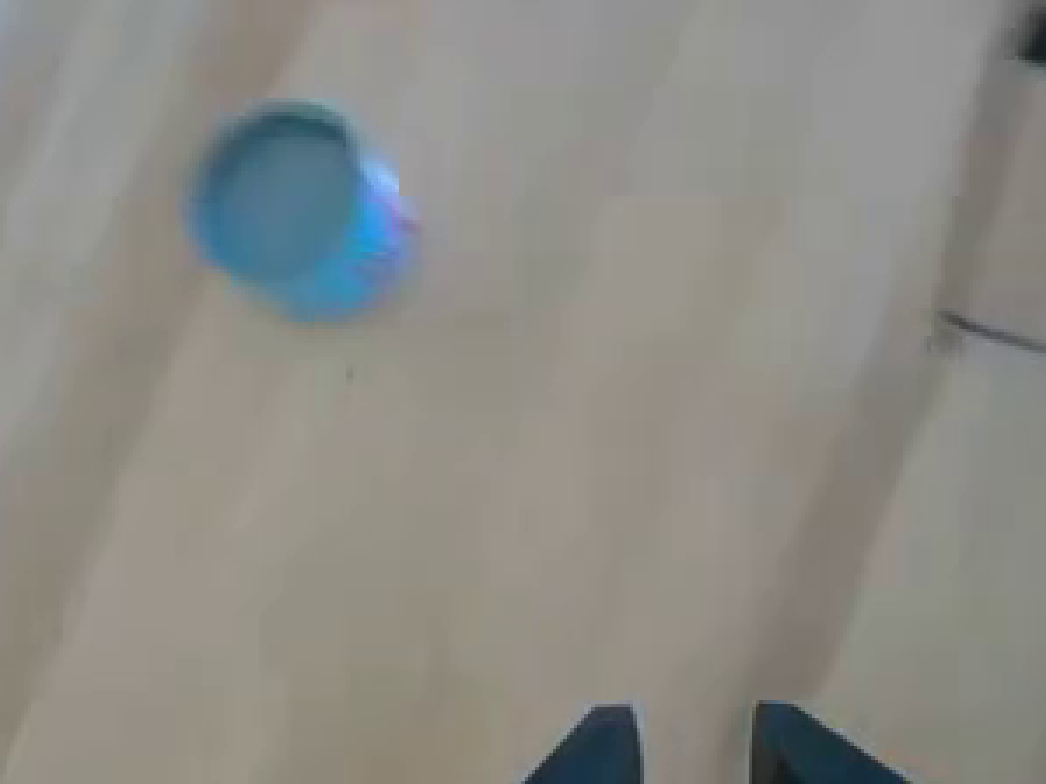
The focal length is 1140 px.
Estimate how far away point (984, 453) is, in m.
0.30
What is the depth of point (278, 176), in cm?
38.4
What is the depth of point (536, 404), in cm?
37.6
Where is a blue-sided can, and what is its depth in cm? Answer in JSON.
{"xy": [299, 211], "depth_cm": 38.1}
